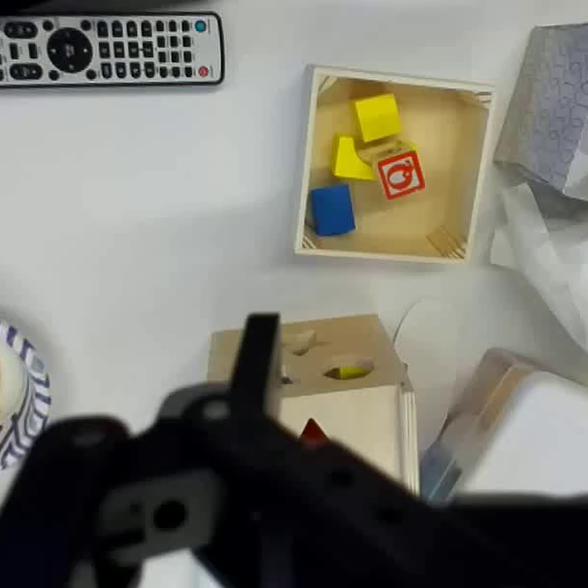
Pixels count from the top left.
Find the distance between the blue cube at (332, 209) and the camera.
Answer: Approximately 54.0 cm.
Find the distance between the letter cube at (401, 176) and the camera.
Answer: Approximately 50.0 cm.
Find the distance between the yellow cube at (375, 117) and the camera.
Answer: Approximately 50.4 cm.
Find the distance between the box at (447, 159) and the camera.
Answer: Approximately 56.4 cm.
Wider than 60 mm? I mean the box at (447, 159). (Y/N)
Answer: Y.
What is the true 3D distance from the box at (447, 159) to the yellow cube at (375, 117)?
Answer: About 8.8 cm apart.
